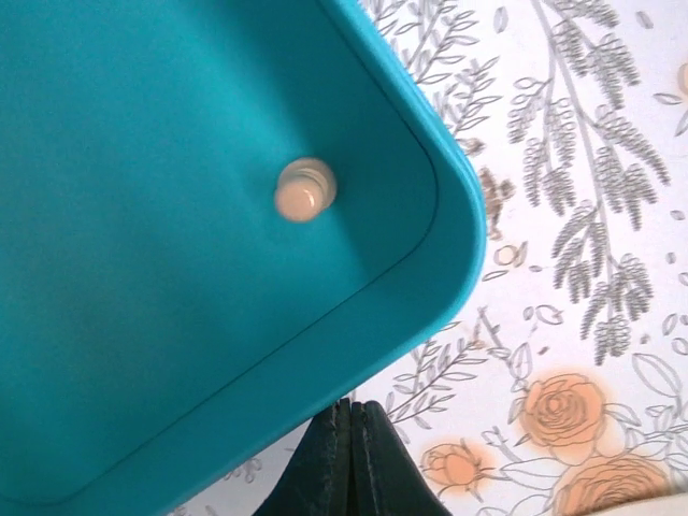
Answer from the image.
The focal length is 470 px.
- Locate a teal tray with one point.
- <99, 247>
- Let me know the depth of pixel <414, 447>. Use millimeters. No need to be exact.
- 153 millimeters
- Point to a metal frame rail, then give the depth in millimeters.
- I can't spot any metal frame rail.
